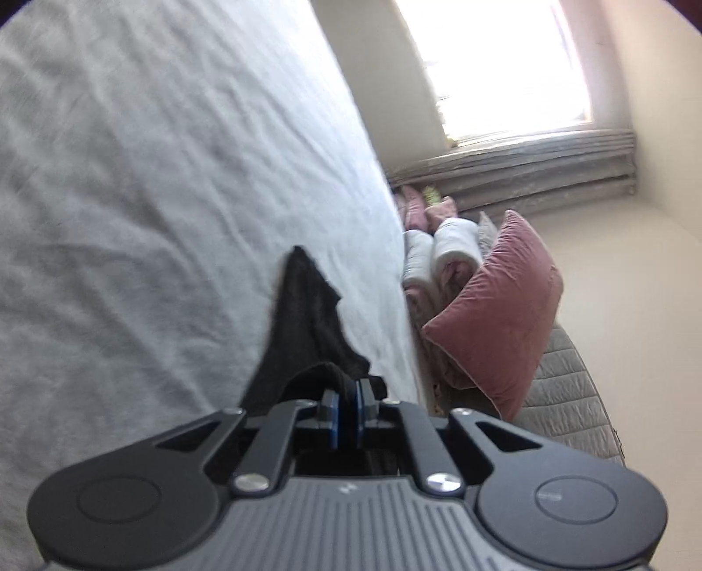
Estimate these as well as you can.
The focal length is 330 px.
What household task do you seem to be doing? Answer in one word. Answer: Laundry
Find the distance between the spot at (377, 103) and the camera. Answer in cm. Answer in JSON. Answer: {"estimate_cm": 200.2}
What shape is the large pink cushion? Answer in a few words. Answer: Roughly square
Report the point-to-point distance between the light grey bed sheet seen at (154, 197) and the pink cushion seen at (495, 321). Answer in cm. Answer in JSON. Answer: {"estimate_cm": 88.0}
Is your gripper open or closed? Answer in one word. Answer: Closed
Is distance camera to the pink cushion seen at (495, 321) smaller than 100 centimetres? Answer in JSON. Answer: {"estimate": true}
